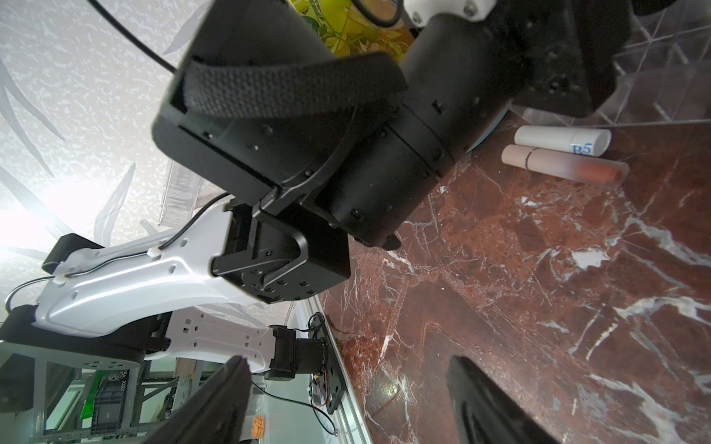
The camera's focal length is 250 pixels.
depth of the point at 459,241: 0.300 m
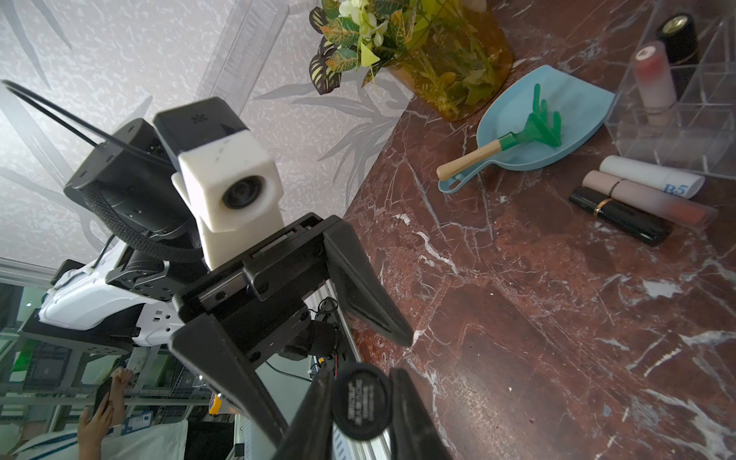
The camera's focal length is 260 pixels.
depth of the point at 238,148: 0.105 m
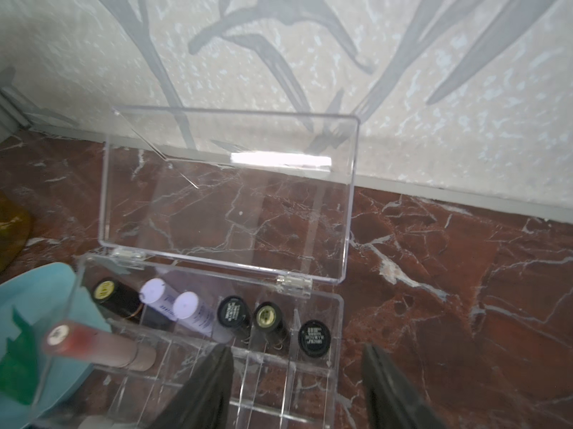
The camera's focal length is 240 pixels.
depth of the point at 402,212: 0.283 m
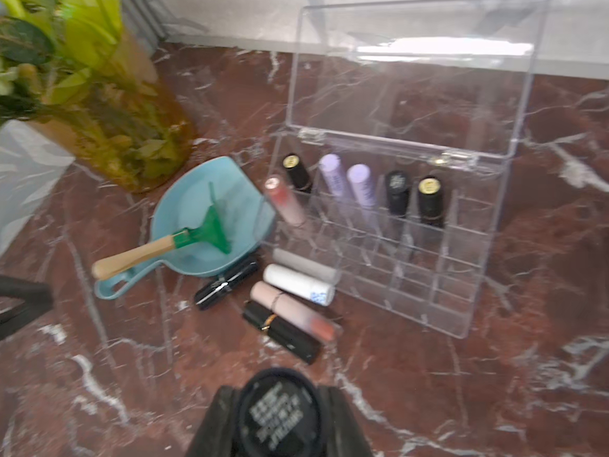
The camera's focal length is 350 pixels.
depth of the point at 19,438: 0.386 m
